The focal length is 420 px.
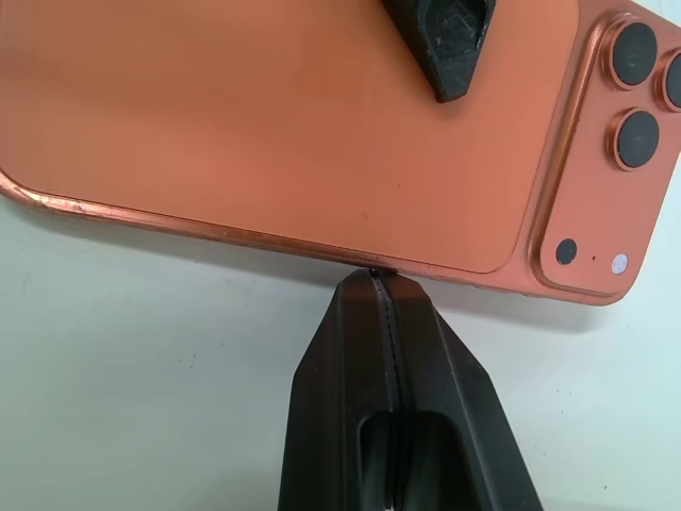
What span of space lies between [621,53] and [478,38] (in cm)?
4.3

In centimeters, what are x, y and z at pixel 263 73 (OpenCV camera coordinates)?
(-1.4, -3.5, 8.0)

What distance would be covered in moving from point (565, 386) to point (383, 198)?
8.6 centimetres

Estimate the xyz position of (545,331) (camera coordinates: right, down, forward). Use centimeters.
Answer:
(6.4, 2.3, 12.7)

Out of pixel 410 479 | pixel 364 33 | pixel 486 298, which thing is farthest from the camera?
pixel 486 298

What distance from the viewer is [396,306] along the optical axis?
74mm

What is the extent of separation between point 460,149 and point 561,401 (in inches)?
3.27

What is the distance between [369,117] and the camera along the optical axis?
0.289 ft

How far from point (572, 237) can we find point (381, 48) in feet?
0.22

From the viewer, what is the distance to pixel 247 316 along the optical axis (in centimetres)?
9.5

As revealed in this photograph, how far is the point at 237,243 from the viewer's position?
84 mm

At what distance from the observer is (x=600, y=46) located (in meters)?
0.10

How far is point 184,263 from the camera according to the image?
3.56 inches

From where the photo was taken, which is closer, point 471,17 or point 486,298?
point 471,17

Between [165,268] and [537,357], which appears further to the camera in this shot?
[537,357]

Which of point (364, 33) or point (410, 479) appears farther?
point (364, 33)

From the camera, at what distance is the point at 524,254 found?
10.4cm

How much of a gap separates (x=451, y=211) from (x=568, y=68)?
4.6 cm

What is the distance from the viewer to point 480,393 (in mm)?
62

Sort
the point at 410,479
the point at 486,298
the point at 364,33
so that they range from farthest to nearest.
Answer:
the point at 486,298
the point at 364,33
the point at 410,479

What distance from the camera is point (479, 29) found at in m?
0.09

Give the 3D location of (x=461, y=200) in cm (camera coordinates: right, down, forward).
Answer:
(3.0, -1.3, 9.9)

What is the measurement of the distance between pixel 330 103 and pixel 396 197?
2.4 centimetres
